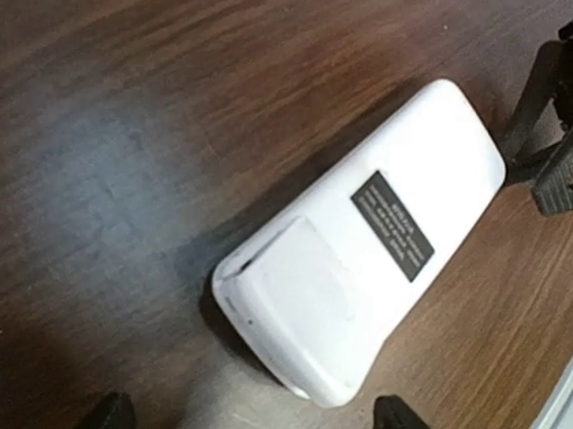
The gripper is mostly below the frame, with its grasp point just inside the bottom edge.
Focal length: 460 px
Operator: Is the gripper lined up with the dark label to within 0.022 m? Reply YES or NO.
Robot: NO
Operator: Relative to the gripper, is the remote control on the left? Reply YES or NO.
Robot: NO
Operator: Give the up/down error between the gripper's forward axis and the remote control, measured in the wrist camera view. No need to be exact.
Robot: In the wrist view, the vertical jog that puts the tool tip in line with the remote control is 0.01 m up.
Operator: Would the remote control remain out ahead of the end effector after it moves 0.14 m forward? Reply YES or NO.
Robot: NO
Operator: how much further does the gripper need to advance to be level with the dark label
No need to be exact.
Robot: In the gripper's forward direction, the gap from the tips to the dark label measures 0.07 m.
